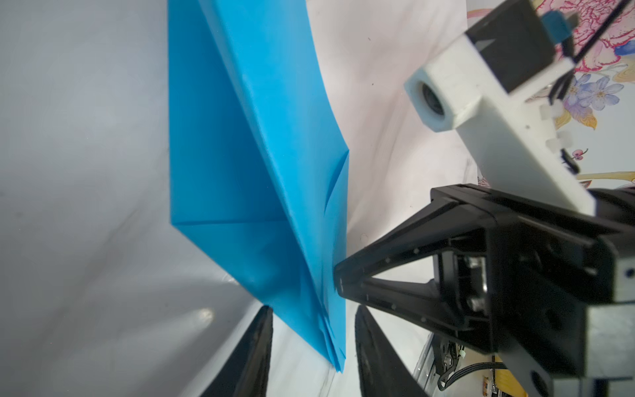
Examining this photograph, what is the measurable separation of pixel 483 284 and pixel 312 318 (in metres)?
0.087

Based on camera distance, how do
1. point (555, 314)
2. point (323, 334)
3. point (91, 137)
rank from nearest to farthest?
point (91, 137) < point (555, 314) < point (323, 334)

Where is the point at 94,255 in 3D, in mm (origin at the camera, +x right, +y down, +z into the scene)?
(-65, 17, 66)

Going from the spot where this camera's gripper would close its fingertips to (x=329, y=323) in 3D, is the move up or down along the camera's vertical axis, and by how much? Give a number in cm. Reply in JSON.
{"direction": "down", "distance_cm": 2.1}

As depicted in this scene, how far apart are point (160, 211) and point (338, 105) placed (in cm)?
11.1

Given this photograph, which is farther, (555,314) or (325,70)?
(325,70)

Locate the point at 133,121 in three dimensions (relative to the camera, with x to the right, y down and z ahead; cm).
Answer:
(-5.7, -2.1, 7.0)

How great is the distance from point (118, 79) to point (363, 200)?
0.144 metres

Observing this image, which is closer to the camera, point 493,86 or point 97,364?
point 97,364

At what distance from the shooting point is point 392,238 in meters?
0.123

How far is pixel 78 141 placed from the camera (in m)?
0.062

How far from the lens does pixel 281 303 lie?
0.114 metres

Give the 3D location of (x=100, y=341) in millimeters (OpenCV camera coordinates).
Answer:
(-65, 42, 68)

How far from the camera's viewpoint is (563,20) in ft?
0.310

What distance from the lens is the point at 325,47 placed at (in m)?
0.132

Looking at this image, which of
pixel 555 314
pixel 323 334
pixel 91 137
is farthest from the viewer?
pixel 323 334

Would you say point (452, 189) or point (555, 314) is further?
point (452, 189)

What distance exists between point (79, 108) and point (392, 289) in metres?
0.150

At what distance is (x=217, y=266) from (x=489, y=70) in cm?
13.6

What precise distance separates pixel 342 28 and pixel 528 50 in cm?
9.9

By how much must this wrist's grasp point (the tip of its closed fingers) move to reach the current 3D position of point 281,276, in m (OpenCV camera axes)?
(-0.016, -0.011, 0.019)

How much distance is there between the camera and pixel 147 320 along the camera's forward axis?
0.249ft

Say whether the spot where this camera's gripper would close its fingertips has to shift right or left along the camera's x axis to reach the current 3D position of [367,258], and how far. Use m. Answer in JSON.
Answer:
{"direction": "right", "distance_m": 0.030}

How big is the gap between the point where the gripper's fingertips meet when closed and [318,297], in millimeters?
28

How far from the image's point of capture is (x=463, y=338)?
0.110m

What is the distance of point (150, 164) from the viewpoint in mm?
74

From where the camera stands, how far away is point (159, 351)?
79 mm
